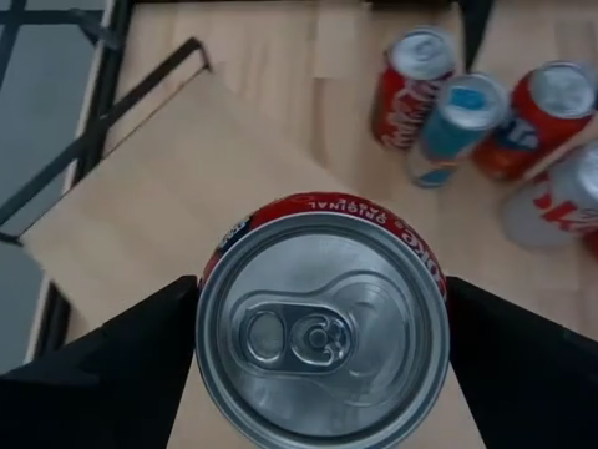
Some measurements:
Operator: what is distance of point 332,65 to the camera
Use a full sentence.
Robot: Point 332,65 is at a depth of 48.8 centimeters.
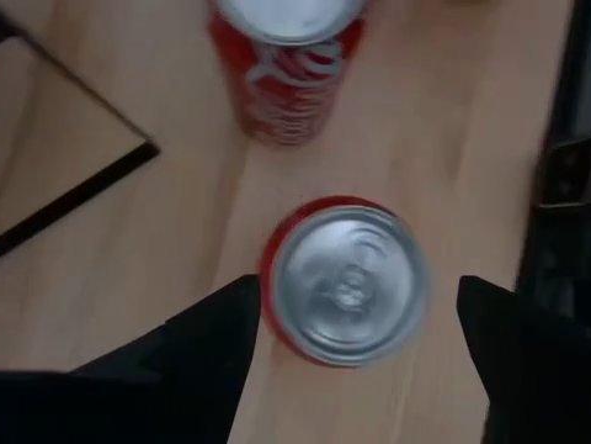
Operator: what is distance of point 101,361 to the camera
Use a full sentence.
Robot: Point 101,361 is at a depth of 6.4 centimeters.
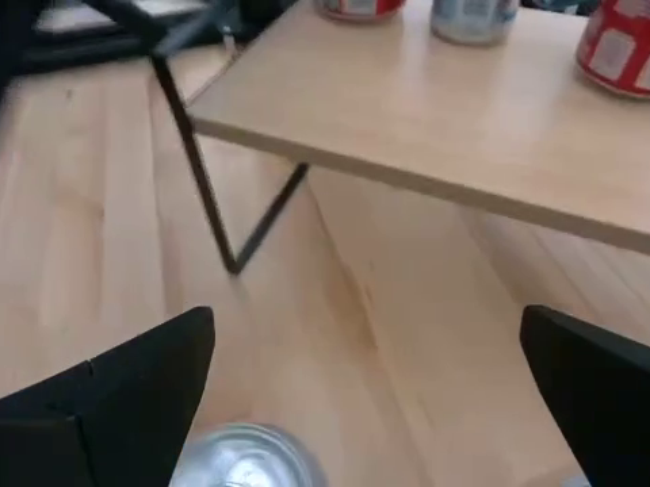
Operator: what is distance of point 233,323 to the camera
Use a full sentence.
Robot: Point 233,323 is at a depth of 32.2 centimeters.
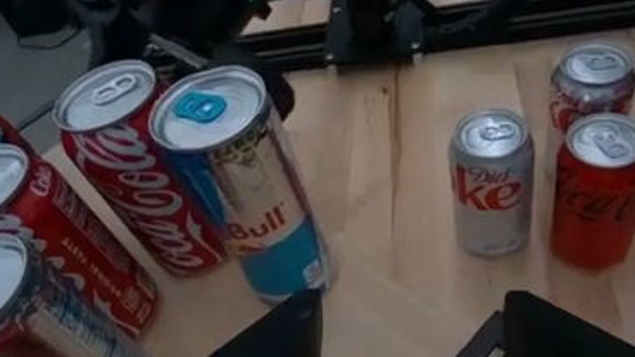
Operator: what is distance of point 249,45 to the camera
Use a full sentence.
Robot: Point 249,45 is at a depth of 79.3 centimeters.
